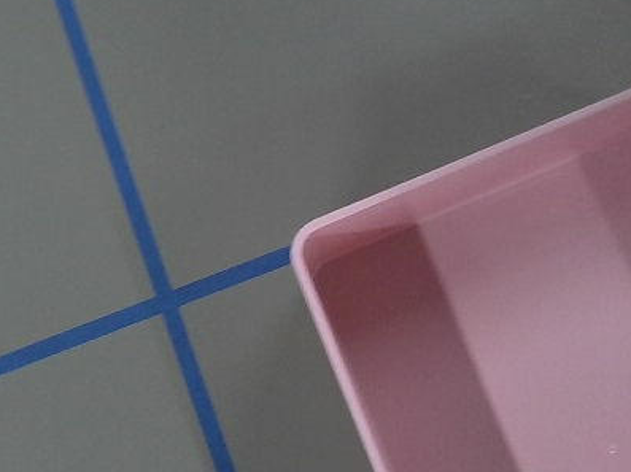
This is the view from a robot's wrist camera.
Q1. What's the depth of the surface at (x=542, y=151) in this frame?
(a) 20.1 cm
(b) 10.8 cm
(c) 37.6 cm
(d) 5.8 cm
A1. (c)

Q2. If you measured straight from the surface at (x=96, y=5) to the surface at (x=542, y=151) with a ruler, what would you get?
(a) 44.5 cm
(b) 16.1 cm
(c) 26.8 cm
A2. (c)

Q3. What distance separates the surface at (x=207, y=7) from the surface at (x=449, y=45)?
(a) 8.5 cm
(b) 40.4 cm
(c) 24.0 cm
(d) 14.3 cm
A3. (d)

Q4. How far is the surface at (x=207, y=7) from where the picture was taken?
(a) 43.8 cm
(b) 21.7 cm
(c) 178.5 cm
(d) 88.5 cm
A4. (a)

